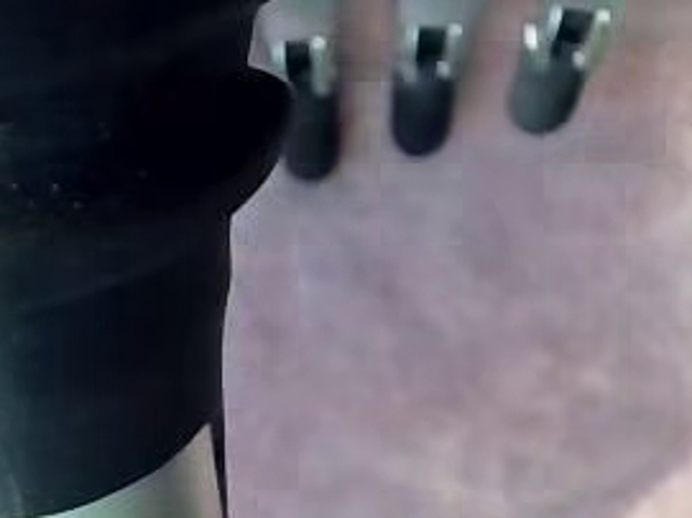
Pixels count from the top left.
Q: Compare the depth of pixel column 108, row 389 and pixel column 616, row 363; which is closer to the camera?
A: pixel column 108, row 389
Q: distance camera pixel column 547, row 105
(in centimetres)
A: 16.3 centimeters
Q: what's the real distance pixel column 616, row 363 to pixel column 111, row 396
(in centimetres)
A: 18.3 centimeters
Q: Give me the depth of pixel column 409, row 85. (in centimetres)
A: 15.4 centimeters
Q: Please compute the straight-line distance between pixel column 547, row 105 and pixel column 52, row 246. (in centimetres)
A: 12.8 centimeters
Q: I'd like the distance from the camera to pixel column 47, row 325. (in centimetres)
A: 6.3 centimeters
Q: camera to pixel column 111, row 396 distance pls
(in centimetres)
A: 7.1 centimeters
